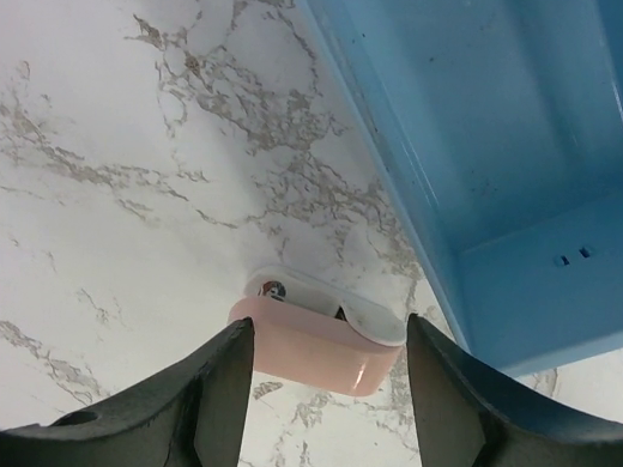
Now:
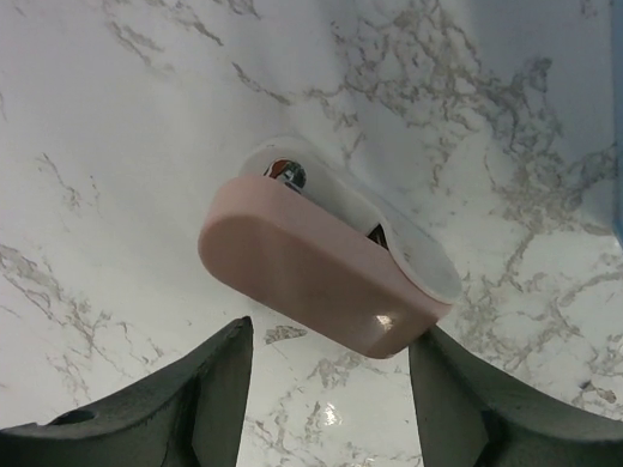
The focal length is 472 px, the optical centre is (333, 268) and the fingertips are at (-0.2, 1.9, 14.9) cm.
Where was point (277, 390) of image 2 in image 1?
[271, 438]
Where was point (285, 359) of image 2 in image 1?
[272, 409]
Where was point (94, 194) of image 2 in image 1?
[117, 310]
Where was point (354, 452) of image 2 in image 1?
out of view
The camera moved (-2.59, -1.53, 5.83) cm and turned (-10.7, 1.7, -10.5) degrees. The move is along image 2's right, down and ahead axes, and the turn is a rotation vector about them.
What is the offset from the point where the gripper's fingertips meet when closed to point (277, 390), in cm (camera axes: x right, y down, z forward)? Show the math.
In image 1: (271, 438)
Lens distortion: small
Without the rotation = (271, 438) rotated by (10.7, -1.7, 10.5) degrees = (239, 330)
Disparity in y = 330 - 390 = -60 px
Pixels from centre = 330 - 268 = 62 px
Depth = (focal length × move down - pixels from centre × move ahead) / disparity = (472 × (-1.53) - 62 × 5.83) / (-60) = (-722.16 - 361.46) / (-60) = -1083.62 / (-60) = 18.1 cm
Right of the camera = (x - centre x) × depth / focal length = (277 - 333) × 18.1 / 472 = -2.1 cm
Down from the camera = (y - centre y) × depth / focal length = (390 - 268) × 18.1 / 472 = 4.7 cm
Offset = (right, down, depth) - fingertips = (-2.1, 4.7, 18.1) - (-0.2, 1.9, 14.9) = (-1.9, 2.8, 3.2) cm
Would the fingertips close on that exact spot? no
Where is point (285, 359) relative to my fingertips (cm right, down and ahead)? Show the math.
In image 1: (272, 409)
Lens distortion: small
Without the rotation = (272, 409) rotated by (10.7, -1.7, 10.5) degrees = (244, 304)
Disparity in y = 304 - 359 = -55 px
Pixels from centre = 304 - 268 = 36 px
Depth = (focal length × move down - pixels from centre × move ahead) / disparity = (472 × (-1.53) - 36 × 5.83) / (-55) = (-722.16 - 209.88) / (-55) = -932.04 / (-55) = 16.9 cm
Right of the camera = (x - centre x) × depth / focal length = (285 - 333) × 16.9 / 472 = -1.7 cm
Down from the camera = (y - centre y) × depth / focal length = (359 - 268) × 16.9 / 472 = 3.3 cm
Offset = (right, down, depth) - fingertips = (-1.7, 3.3, 16.9) - (-0.2, 1.9, 14.9) = (-1.5, 1.4, 2.0) cm
Would the fingertips close on that exact spot? no
